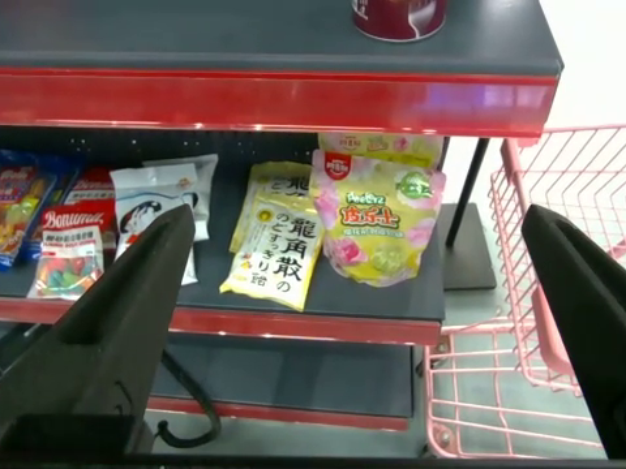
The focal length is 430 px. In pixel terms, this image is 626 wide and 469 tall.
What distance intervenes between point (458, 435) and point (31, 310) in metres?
0.822

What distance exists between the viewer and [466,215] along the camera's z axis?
4.199ft

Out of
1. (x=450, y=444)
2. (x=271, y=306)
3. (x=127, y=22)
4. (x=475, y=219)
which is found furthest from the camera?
(x=475, y=219)

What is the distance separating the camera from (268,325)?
648mm

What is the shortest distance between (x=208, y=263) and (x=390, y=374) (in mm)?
507

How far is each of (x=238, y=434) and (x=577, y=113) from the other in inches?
62.87

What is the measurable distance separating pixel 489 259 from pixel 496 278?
5.5 cm

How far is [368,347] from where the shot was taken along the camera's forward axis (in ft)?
3.243

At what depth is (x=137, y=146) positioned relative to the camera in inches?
31.03

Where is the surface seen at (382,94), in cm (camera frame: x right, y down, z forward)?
(4.6, -9.2, 28.2)

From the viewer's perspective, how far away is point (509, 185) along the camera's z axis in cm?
51.3

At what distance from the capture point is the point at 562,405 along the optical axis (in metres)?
0.982

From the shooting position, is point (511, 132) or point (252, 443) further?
point (252, 443)

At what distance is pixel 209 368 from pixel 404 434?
471 mm

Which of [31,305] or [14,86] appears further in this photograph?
[31,305]

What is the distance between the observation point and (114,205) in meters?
0.719

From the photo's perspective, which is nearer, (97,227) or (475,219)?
(97,227)

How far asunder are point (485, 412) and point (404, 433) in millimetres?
189

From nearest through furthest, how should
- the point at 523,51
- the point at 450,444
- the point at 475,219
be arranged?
the point at 523,51
the point at 450,444
the point at 475,219

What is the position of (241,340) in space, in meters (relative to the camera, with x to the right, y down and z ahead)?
(-0.168, 0.252, 1.022)

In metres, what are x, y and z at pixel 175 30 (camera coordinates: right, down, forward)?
(-0.101, -0.150, 0.317)

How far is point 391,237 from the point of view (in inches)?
22.54

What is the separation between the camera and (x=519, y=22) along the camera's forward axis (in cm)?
29.2
